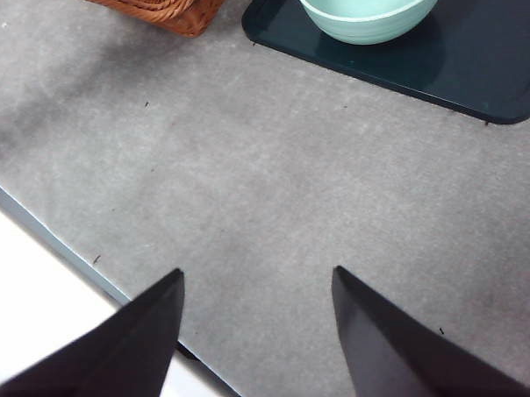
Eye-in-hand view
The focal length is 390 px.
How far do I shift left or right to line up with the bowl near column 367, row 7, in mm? right 98
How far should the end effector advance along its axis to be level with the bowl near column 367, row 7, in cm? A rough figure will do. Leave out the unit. 28
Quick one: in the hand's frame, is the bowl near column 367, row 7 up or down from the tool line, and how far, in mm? up 92
